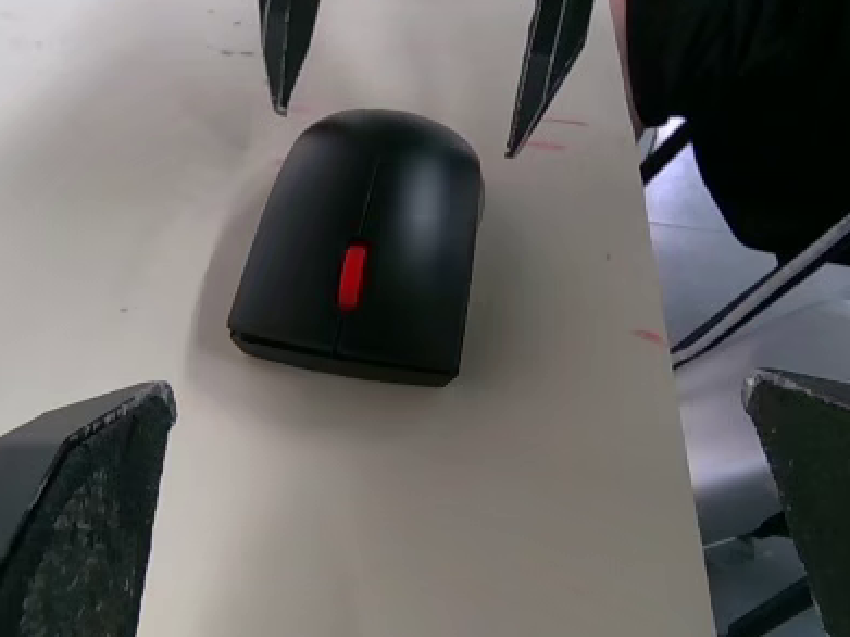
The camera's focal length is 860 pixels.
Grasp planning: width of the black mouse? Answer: Probably around 0.058 m.
